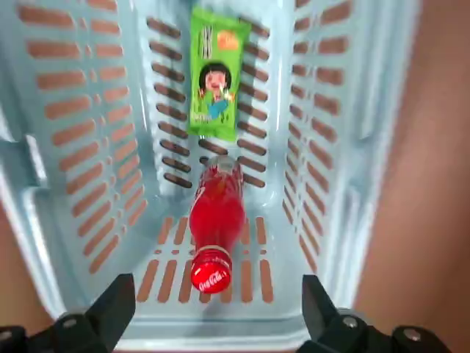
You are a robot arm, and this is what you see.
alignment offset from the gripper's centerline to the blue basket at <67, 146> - 12 cm to the left, then 7 cm up
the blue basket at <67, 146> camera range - 21 cm
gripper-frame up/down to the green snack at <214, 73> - 14 cm up
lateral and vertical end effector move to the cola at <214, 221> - 1 cm to the left, then 1 cm up
